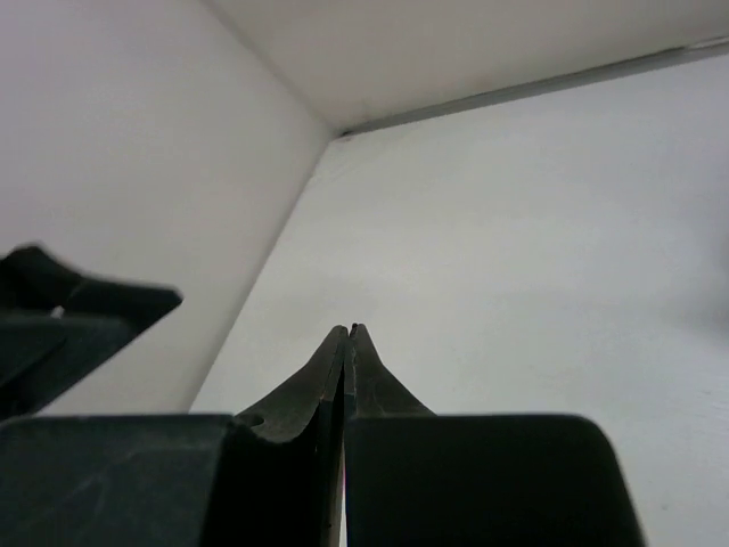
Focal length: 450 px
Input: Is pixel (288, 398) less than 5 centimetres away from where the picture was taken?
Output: No
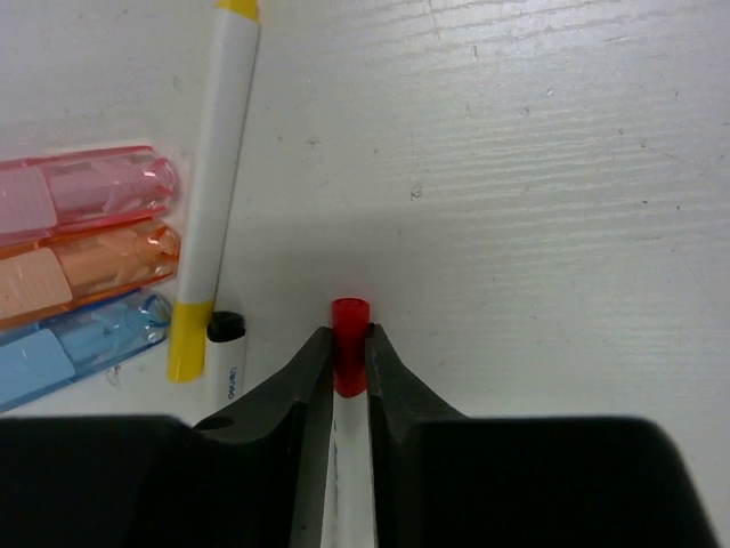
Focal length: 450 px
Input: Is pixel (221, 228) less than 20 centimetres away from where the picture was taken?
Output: Yes
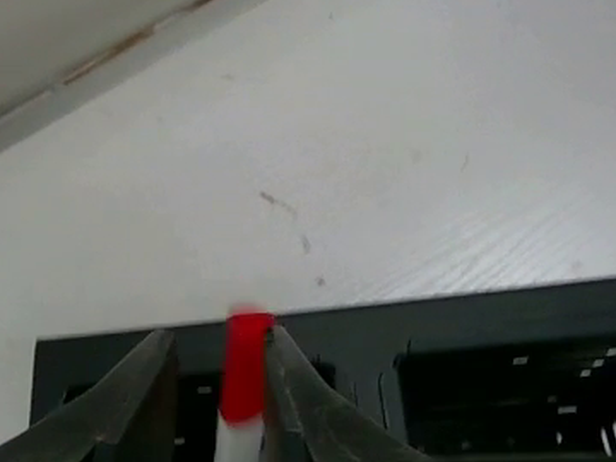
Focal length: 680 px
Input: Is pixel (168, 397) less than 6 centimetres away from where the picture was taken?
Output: No
